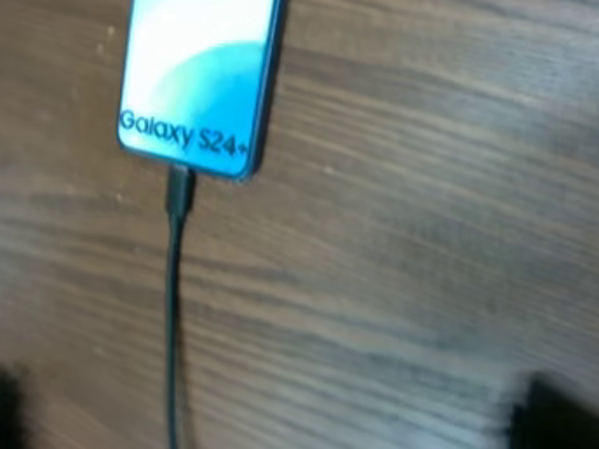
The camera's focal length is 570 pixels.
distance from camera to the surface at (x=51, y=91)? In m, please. 0.285
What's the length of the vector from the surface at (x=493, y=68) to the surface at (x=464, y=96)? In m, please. 0.014
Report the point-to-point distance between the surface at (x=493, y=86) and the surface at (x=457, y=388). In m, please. 0.114
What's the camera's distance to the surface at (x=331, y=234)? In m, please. 0.232
